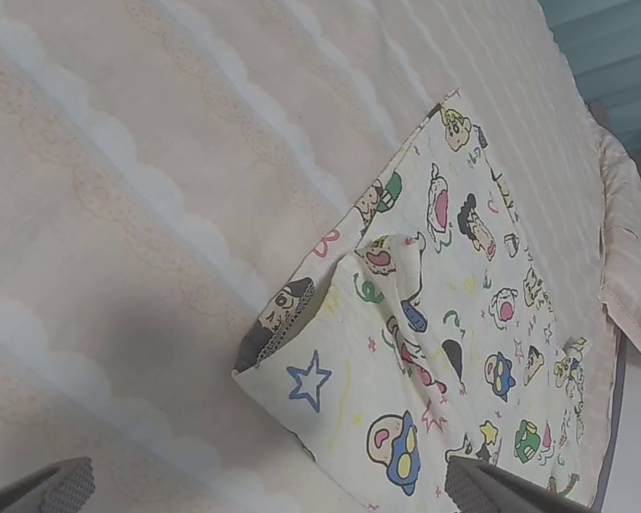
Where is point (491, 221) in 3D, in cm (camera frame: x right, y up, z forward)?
(16.3, 3.4, 34.7)

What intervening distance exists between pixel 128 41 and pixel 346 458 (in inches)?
8.78

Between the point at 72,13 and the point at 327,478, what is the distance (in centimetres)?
25.6

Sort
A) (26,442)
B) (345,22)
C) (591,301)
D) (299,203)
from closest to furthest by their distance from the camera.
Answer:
(26,442)
(299,203)
(345,22)
(591,301)

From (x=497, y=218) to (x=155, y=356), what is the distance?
0.334 m

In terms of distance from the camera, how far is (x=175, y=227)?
14.8 centimetres

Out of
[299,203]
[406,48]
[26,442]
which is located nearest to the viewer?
[26,442]

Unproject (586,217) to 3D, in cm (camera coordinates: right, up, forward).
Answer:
(56.6, 8.8, 72.2)

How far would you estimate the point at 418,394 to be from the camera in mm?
221

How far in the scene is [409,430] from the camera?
0.199 metres

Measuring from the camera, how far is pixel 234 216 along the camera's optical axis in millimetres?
169

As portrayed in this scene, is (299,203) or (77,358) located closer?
(77,358)

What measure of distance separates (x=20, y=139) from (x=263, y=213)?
11.0cm

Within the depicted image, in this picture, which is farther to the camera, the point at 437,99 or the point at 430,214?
the point at 437,99

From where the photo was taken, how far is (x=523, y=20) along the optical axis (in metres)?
0.692

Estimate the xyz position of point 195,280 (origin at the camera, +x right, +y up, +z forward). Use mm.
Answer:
(-52, -10, 151)

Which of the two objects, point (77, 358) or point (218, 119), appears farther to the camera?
point (218, 119)

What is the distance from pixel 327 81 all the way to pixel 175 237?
0.462 feet

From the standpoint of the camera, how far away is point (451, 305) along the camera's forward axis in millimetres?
276

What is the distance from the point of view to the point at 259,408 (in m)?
0.161

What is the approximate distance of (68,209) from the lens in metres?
0.119

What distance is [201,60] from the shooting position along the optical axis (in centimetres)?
16.7

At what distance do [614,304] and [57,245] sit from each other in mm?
1012
